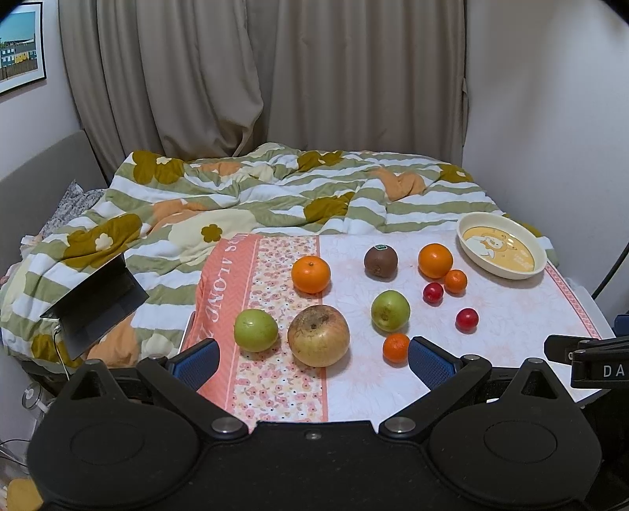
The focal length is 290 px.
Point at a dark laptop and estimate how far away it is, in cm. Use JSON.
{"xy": [94, 302], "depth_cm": 68.3}
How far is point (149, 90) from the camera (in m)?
1.09
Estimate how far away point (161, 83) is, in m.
1.09
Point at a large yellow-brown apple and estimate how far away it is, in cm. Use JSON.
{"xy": [318, 335], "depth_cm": 31.0}
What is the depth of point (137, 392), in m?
0.09
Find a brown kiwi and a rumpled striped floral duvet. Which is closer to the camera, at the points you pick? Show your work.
Brown kiwi: at (380, 261), depth: about 44.1 cm
Rumpled striped floral duvet: at (274, 196), depth: about 102.6 cm
Depths: 44.1 < 102.6
Closer: brown kiwi
